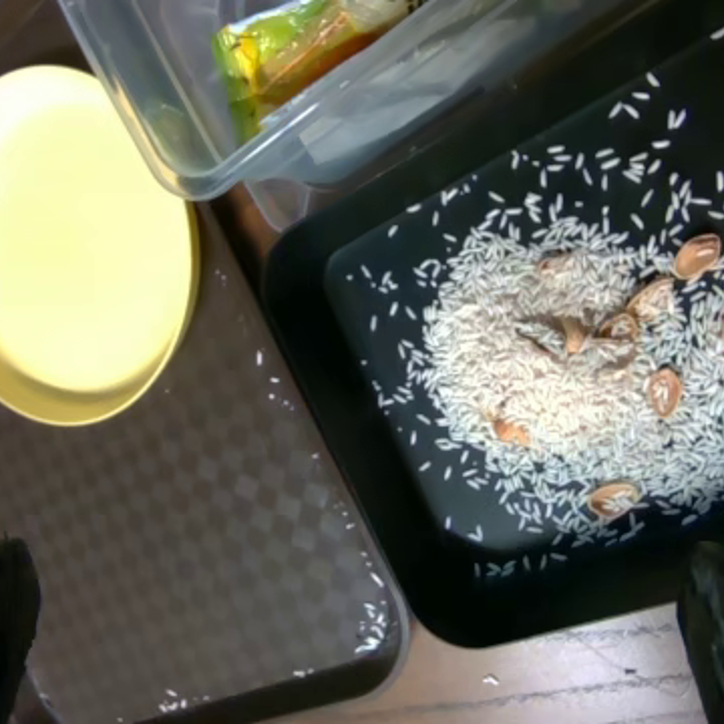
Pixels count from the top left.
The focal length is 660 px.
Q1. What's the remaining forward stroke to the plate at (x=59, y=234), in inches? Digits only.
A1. 11.0

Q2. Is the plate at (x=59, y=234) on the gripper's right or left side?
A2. left

